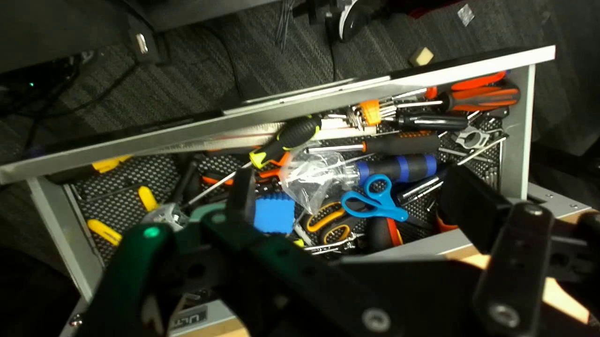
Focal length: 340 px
closer to camera: pixel <441, 244> or pixel <332, 305>? Answer: pixel <332, 305>
Say whether pixel <283, 303> sits closer to the lens than the blue block at <274, 215> does. Answer: yes
Need depth of pixel <72, 253> from the camera. Answer: 407 millimetres
